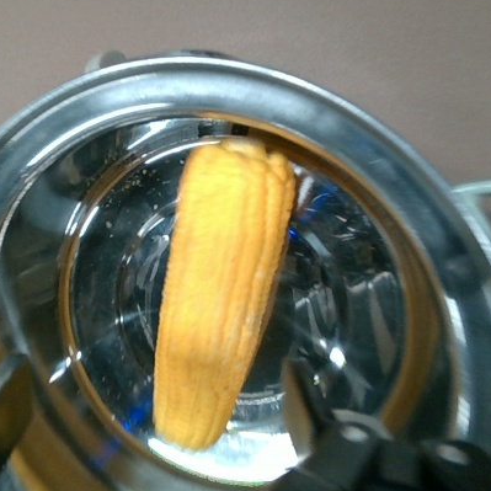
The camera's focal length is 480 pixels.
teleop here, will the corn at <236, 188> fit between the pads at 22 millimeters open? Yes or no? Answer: No.
